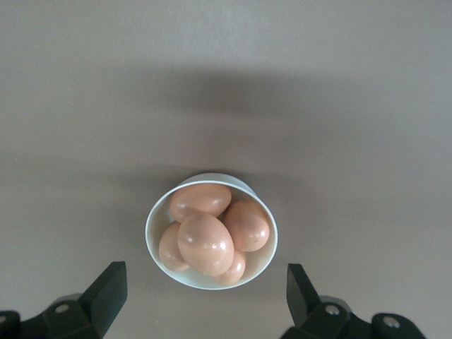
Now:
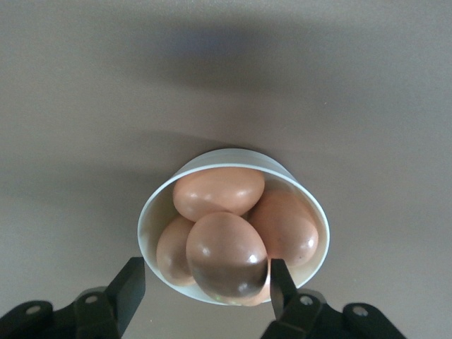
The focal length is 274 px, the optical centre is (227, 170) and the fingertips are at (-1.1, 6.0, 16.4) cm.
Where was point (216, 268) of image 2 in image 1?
[196, 252]
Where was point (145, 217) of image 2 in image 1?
[150, 222]
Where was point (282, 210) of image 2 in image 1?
[243, 211]
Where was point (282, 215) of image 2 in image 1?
[243, 214]
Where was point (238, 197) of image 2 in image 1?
[213, 203]
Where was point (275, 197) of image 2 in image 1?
[238, 204]
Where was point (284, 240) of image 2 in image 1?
[244, 231]
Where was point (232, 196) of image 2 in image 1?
[208, 203]
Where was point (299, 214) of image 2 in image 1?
[255, 214]
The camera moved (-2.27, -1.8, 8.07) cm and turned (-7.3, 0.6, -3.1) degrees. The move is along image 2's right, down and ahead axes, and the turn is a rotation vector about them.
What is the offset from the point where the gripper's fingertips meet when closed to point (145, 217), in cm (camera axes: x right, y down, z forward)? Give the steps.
Same point in image 1: (150, 222)
Lens distortion: small
With the camera's turn undone = (150, 222) rotated by (7.3, -0.6, 3.1) degrees = (146, 182)
Disparity in y = 182 - 217 = -35 px
Pixels from centre = 182 - 170 = 12 px
Depth = (focal length * move down - pixels from centre * move ahead) / disparity = (274 * (-1.8) - 12 * 8.07) / (-35) = (-493.2 - 96.84) / (-35) = -590.04 / (-35) = 16.9 cm
Right of the camera = (x - centre x) * depth / focal length = (145 - 227) * 16.9 / 274 = -5.1 cm
Down from the camera = (y - centre y) * depth / focal length = (217 - 170) * 16.9 / 274 = 2.9 cm
From the fingertips = (right, down, depth) - fingertips = (-5.1, 2.9, 16.9) - (-1.1, 6.0, 16.4) = (-4.0, -3.1, 0.5) cm
Between the fingers? no
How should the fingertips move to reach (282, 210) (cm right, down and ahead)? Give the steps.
Same point in image 1: (243, 211)
Lens distortion: small
With the camera's turn undone = (243, 211) rotated by (7.3, -0.6, 3.1) degrees = (239, 177)
Disparity in x = 239 - 282 = -43 px
Pixels from centre = 239 - 227 = 12 px
Depth = (focal length * move right - pixels from centre * move ahead) / disparity = (274 * (-2.27) - 12 * 8.07) / (-43) = (-621.98 - 96.84) / (-43) = -718.82 / (-43) = 16.7 cm
Right of the camera = (x - centre x) * depth / focal length = (282 - 227) * 16.7 / 274 = 3.4 cm
Down from the camera = (y - centre y) * depth / focal length = (210 - 170) * 16.7 / 274 = 2.4 cm
From the fingertips = (right, down, depth) - fingertips = (3.4, 2.4, 16.7) - (-1.1, 6.0, 16.4) = (4.5, -3.6, 0.3) cm
Between the fingers? no
